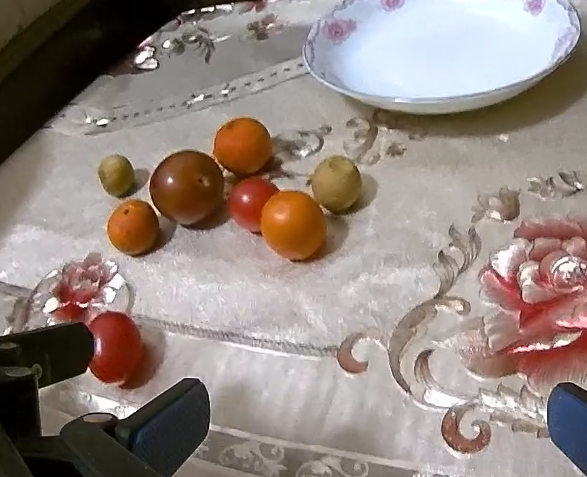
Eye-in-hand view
camera depth of pixel 32,323: 11.5in.
nearer to lens (pixel 6,82 / pixel 427,184): Pixel 427,184.
deeper object, pixel 88,103 vs pixel 405,446: Pixel 88,103.
distance camera to pixel 112,66: 18.6in.
pixel 440,449 camera depth: 7.2in.
